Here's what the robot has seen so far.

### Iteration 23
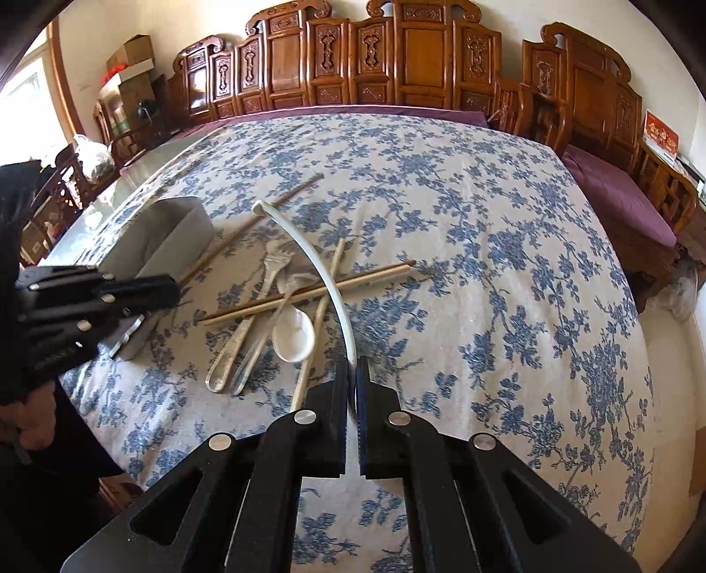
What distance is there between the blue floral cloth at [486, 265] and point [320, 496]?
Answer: about 0.249 m
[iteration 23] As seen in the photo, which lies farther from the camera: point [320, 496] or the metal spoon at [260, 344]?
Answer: the metal spoon at [260, 344]
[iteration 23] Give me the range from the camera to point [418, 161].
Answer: about 0.390 m

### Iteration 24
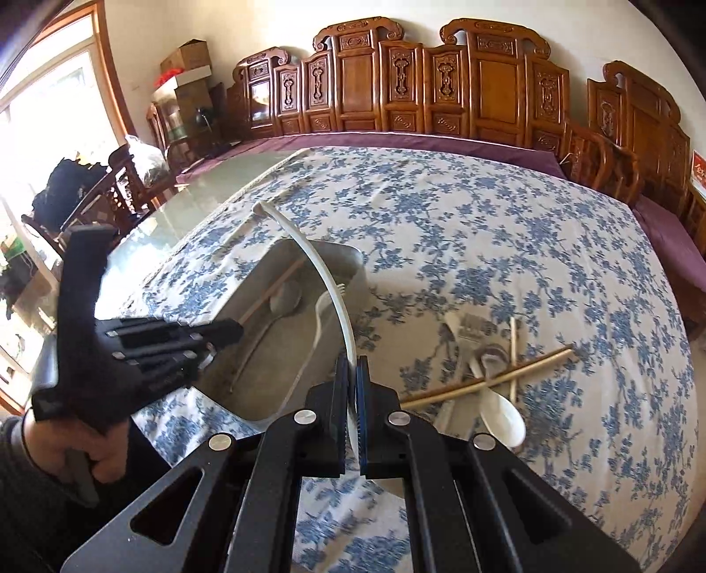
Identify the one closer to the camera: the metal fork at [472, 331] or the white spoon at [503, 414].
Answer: the white spoon
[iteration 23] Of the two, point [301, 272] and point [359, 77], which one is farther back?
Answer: point [359, 77]
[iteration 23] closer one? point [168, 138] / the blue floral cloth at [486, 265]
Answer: the blue floral cloth at [486, 265]

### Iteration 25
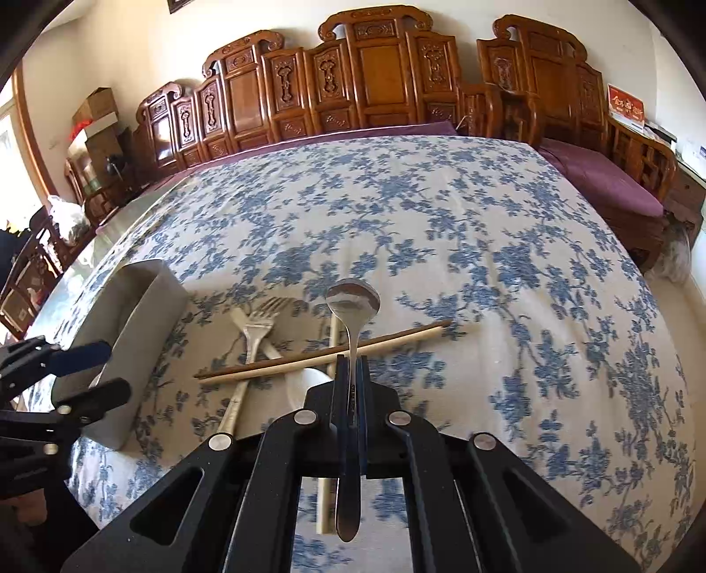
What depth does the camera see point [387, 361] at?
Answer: about 0.190 m

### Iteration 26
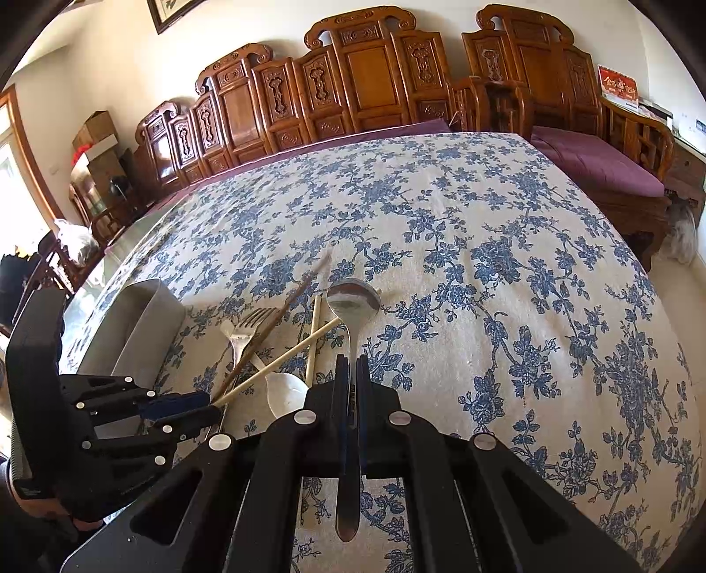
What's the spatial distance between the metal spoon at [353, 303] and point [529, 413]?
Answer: about 0.135 m
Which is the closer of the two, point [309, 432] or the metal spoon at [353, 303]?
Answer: point [309, 432]
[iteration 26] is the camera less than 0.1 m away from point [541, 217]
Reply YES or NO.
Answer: NO
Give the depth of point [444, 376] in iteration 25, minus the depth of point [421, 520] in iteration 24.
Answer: 0.132 m

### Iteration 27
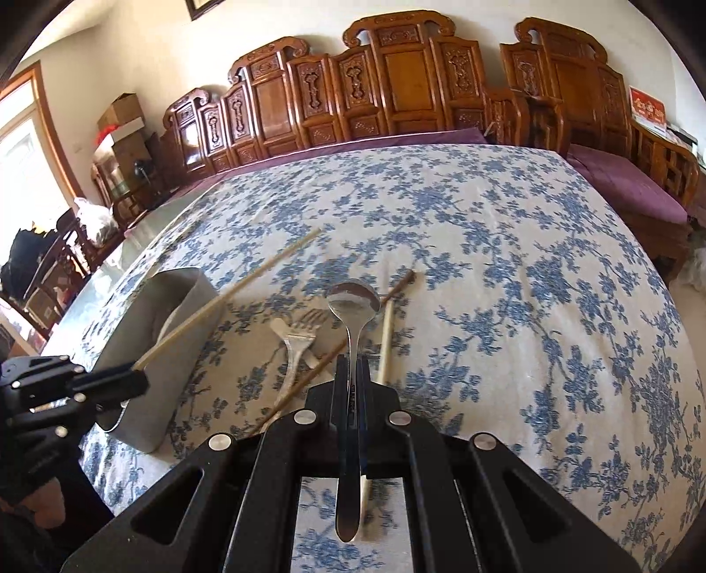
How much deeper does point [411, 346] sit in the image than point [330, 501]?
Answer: about 0.070 m
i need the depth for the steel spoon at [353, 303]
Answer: about 0.146 m

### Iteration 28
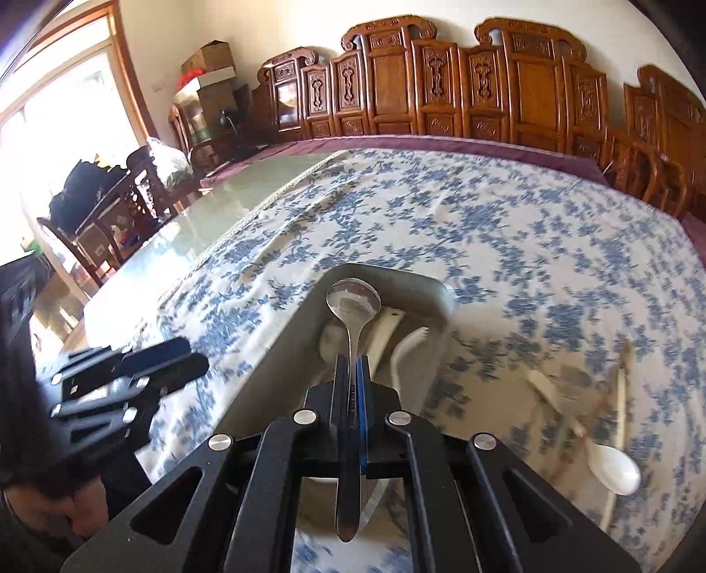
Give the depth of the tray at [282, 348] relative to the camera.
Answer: about 0.218 m
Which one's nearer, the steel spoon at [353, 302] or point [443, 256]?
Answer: the steel spoon at [353, 302]
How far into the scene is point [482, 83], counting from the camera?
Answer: about 0.810 m
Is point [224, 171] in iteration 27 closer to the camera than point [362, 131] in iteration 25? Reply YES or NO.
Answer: NO
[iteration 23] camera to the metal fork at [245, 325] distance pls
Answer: about 0.224 m
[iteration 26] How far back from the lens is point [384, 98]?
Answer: about 0.971 m
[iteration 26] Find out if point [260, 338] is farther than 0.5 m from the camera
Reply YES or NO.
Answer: NO
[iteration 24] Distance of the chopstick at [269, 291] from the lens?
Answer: about 0.331 m
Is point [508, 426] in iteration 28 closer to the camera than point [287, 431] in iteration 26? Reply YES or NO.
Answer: NO
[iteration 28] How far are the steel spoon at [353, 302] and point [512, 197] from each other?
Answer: about 0.408 m
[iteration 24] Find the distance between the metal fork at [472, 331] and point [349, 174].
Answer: about 0.452 m
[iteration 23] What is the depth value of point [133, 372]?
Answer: about 0.204 m
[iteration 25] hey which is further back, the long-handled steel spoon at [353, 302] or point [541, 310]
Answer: point [541, 310]
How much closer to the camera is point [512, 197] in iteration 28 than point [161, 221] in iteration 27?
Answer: 0.297 m
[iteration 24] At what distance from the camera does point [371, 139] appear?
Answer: about 1.107 m
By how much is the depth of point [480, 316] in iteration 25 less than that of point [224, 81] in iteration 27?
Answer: 0.910 m
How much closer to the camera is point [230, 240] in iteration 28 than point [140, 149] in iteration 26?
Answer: 0.855 m
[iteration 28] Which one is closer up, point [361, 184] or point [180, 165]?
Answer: point [361, 184]
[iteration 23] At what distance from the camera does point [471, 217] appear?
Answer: about 0.294 m
